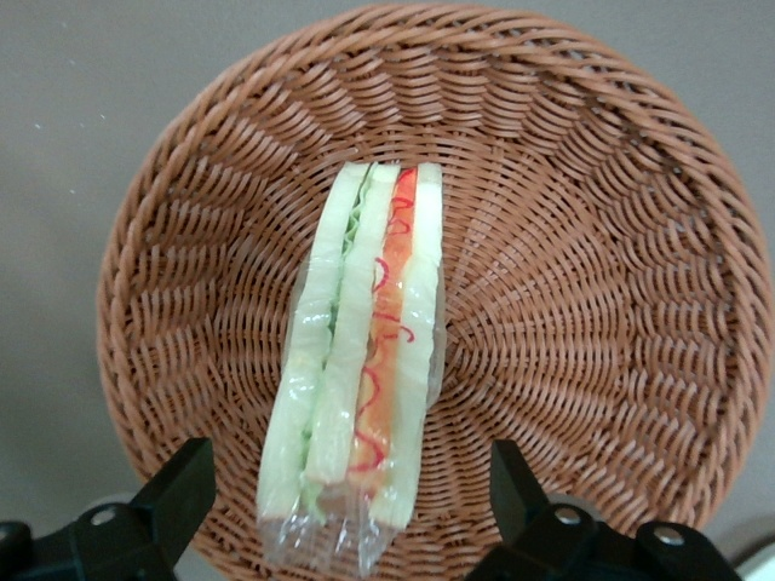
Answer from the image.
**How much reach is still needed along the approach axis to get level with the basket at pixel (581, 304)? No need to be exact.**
79 millimeters along the approach axis.

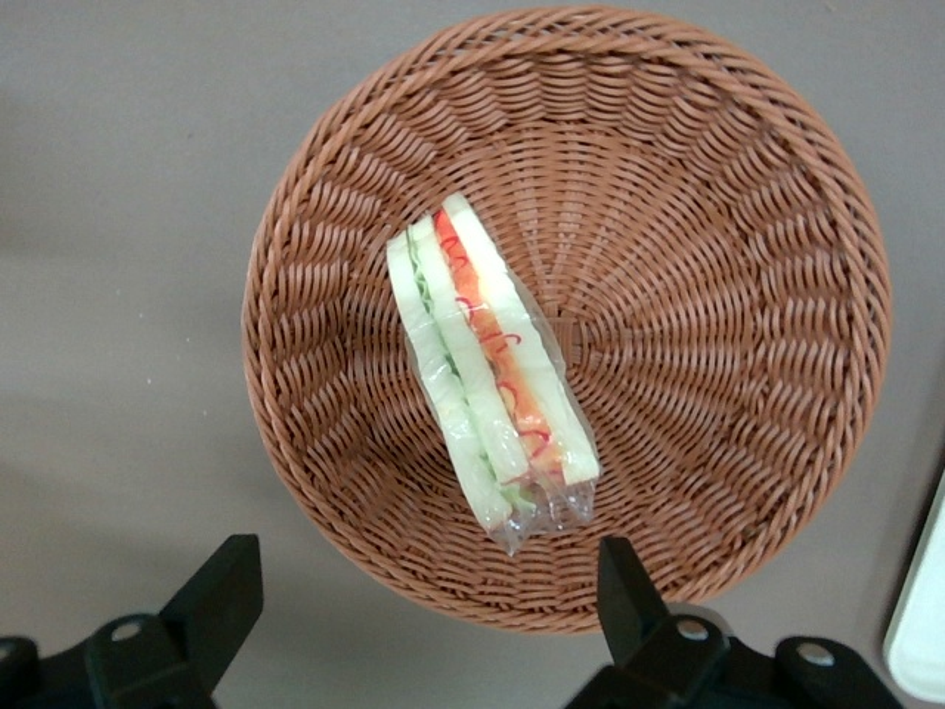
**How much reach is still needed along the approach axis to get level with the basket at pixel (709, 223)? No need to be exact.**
138 millimeters along the approach axis.

